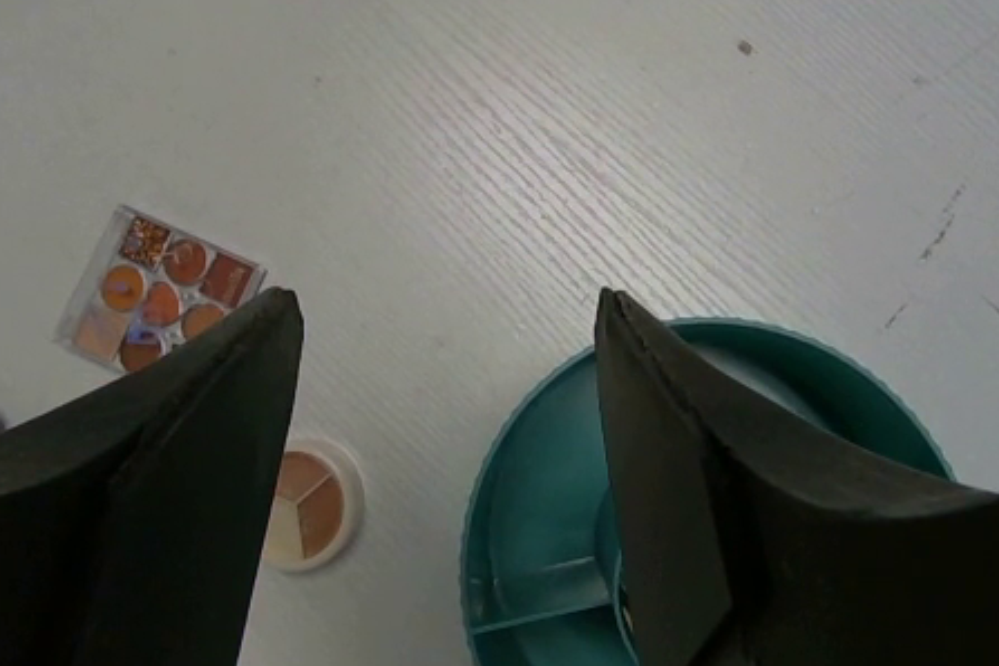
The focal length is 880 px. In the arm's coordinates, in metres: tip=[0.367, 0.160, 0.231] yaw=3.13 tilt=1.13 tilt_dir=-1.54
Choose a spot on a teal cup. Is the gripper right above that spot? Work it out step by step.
Teal cup: pixel (539, 559)
Where the gripper would land: (508, 380)
Gap right in the image ≈ 0.013 m
Gap up in the image ≈ -0.067 m
Image right, in the arm's axes = (cos(yaw), sin(yaw)) = (cos(3.13), sin(3.13)) = (-1.000, 0.012)
Image up, in the arm's axes = (-sin(yaw), cos(yaw)) = (-0.012, -1.000)
Move = gap right * image right + gap up * image up = 0.013 * (-1.000, 0.012) + (-0.067) * (-0.012, -1.000) = (-0.012, 0.067) m
Goal = tip + move = (0.367, 0.160) + (-0.012, 0.067) = (0.355, 0.227) m
Distance to move = sqrt((-0.012)^2 + 0.067^2) = 0.068 m
Lined up (within 0.02 m)? 0.068 >= 0.02, so no
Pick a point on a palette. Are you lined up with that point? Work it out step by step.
Palette: pixel (162, 291)
Where the gripper would land: (508, 380)
Gap right in the image ≈ -0.148 m
Gap up in the image ≈ 0.035 m
Image right, in the arm's axes = (cos(yaw), sin(yaw)) = (cos(3.13), sin(3.13)) = (-1.000, 0.012)
Image up, in the arm's axes = (-sin(yaw), cos(yaw)) = (-0.012, -1.000)
Move = gap right * image right + gap up * image up = -0.148 * (-1.000, 0.012) + 0.035 * (-0.012, -1.000) = (0.148, -0.037) m
Goal = tip + move = (0.367, 0.160) + (0.148, -0.037) = (0.515, 0.123) m
Distance to move = sqrt(0.148^2 + (-0.037)^2) = 0.153 m
Lined up (within 0.02 m)? 0.153 >= 0.02, so no
